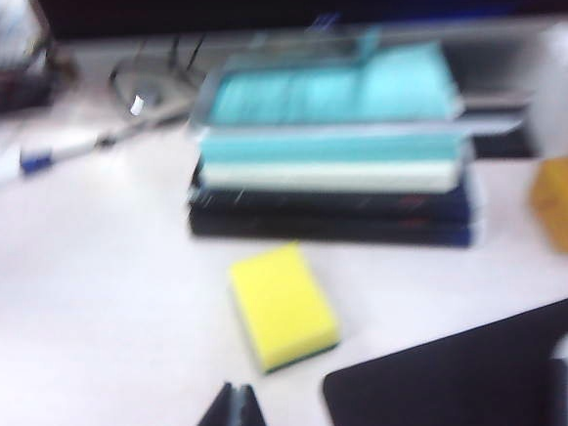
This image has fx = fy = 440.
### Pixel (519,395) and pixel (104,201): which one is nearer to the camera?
pixel (519,395)

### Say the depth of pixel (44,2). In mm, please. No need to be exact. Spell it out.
four hundred eight millimetres

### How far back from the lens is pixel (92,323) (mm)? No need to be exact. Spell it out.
four hundred seventeen millimetres

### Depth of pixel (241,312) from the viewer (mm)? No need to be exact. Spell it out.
four hundred ten millimetres

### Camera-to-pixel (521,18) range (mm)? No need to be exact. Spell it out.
three hundred eighty-nine millimetres

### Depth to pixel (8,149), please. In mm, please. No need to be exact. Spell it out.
six hundred thirty-eight millimetres

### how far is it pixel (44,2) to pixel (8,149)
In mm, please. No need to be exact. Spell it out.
three hundred seven millimetres

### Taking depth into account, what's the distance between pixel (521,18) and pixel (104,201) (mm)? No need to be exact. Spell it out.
four hundred seventy-seven millimetres

